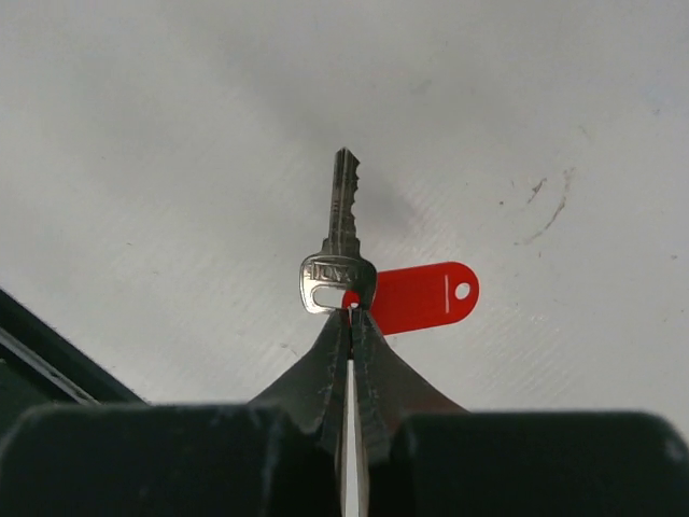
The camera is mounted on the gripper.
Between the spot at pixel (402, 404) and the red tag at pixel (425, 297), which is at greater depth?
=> The red tag at pixel (425, 297).
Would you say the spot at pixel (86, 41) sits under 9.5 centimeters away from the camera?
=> No.
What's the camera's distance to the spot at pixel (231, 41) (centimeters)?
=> 22.5 centimeters.
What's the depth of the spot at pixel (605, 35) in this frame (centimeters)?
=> 22.3 centimeters.
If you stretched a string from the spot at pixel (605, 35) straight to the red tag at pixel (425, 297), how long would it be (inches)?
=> 6.6 inches.
